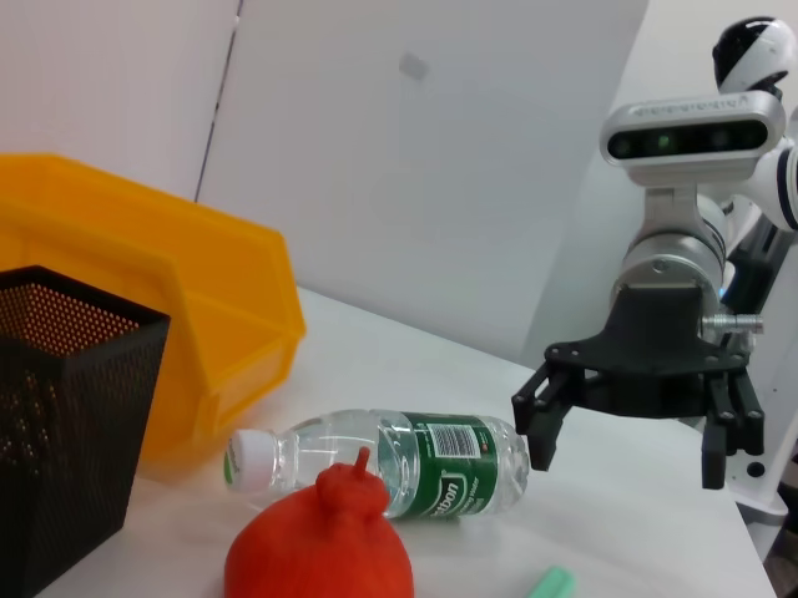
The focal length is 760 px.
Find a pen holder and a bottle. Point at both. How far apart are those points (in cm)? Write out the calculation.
Pen holder: pixel (65, 404), depth ~ 28.1 cm
Bottle: pixel (444, 466), depth ~ 42.3 cm
Gap across the image ~ 15.9 cm
Depth gap = 42.3 - 28.1 = 14.2 cm
Total distance = sqrt(gap across the image**2 + depth gap**2) = sqrt(15.9**2 + 14.2**2) = 21.3 cm
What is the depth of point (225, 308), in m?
0.517
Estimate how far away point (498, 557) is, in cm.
43.5
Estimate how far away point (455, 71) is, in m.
0.781
